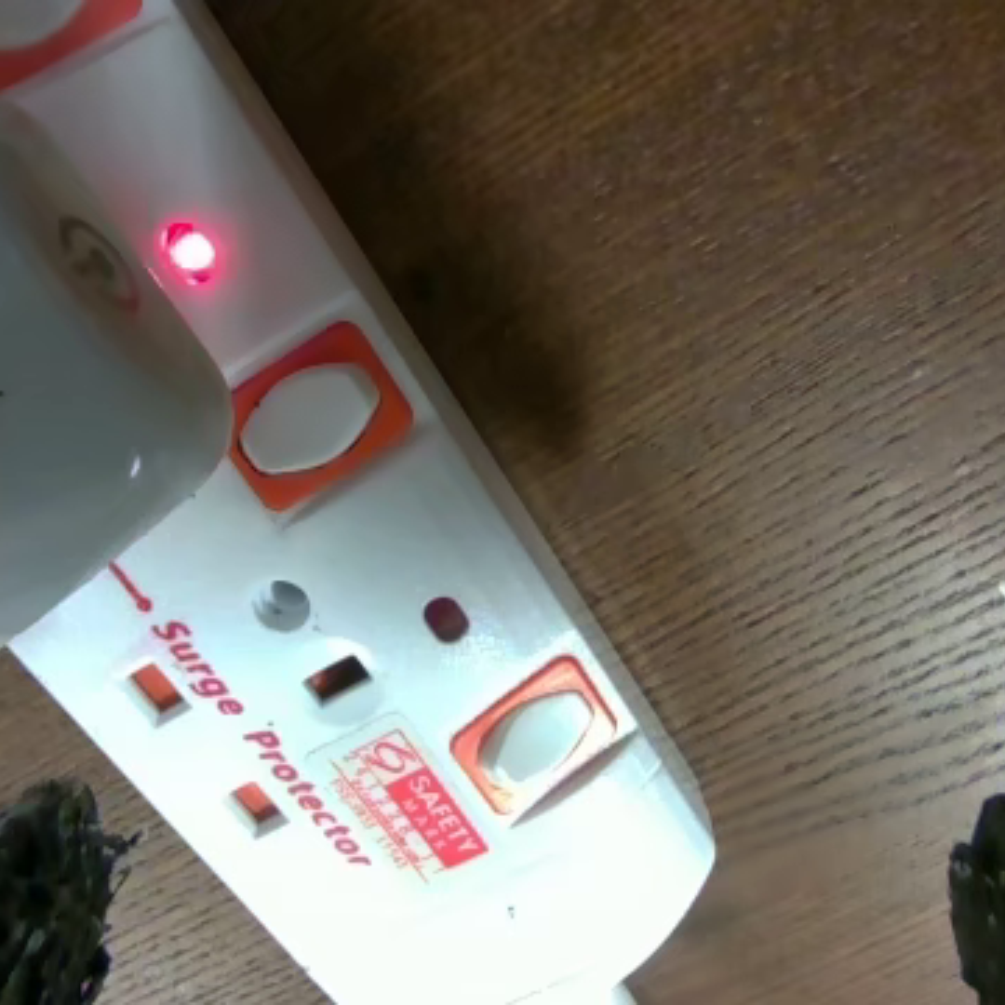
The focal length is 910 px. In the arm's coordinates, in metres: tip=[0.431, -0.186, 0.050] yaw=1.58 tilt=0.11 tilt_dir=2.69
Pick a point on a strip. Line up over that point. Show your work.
Strip: pixel (411, 696)
Where the gripper would land: (530, 677)
Gap right in the picture ≈ -0.016 m
Gap up in the picture ≈ -0.002 m
Picture right, in the arm's axes = (cos(yaw), sin(yaw)) = (cos(1.58), sin(1.58)) = (-0.009, 1.000)
Picture up, in the arm's axes = (-sin(yaw), cos(yaw)) = (-1.000, -0.009)
Move = gap right × picture right + gap up × picture up = -0.016 × (-0.009, 1.000) + (-0.002) × (-1.000, -0.009) = (0.002, -0.016) m
New position = tip + move = (0.431, -0.186) + (0.002, -0.016) = (0.433, -0.202) m
Length of the move = √(0.002² + (-0.016)²) = 0.016 m
Lined up before moving (within 0.02 m)? 0.016 < 0.02, so yes
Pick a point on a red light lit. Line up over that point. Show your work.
Red light lit: pixel (182, 252)
Where the gripper would land: (530, 677)
Gap right in the picture ≈ -0.039 m
Gap up in the picture ≈ 0.056 m
Picture right, in the arm's axes = (cos(yaw), sin(yaw)) = (cos(1.58), sin(1.58)) = (-0.009, 1.000)
Picture up, in the arm's axes = (-sin(yaw), cos(yaw)) = (-1.000, -0.009)
Move = gap right × picture right + gap up × picture up = -0.039 × (-0.009, 1.000) + 0.056 × (-1.000, -0.009) = (-0.056, -0.040) m
New position = tip + move = (0.431, -0.186) + (-0.056, -0.040) = (0.375, -0.226) m
Length of the move = √((-0.056)² + (-0.040)²) = 0.069 m
Lined up before moving (within 0.02 m)? 0.069 ≥ 0.02, so no
